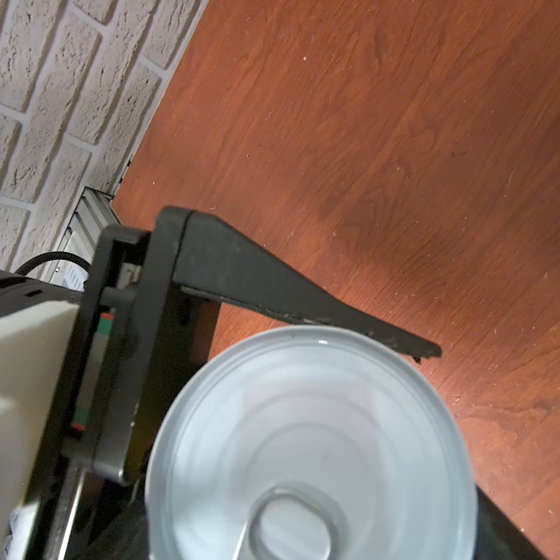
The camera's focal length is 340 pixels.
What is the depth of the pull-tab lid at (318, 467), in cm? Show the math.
True size ≈ 7.3 cm
Edge pixels: (149, 467), (471, 467)
Size in pixels = 471 − 149 = 322 px
Depth = focal length × true size ÷ size in pixels = 340 × 7.3 ÷ 322 = 7.7 cm
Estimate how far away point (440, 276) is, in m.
0.26
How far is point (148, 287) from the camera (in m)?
0.09
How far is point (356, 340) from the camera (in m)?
0.08
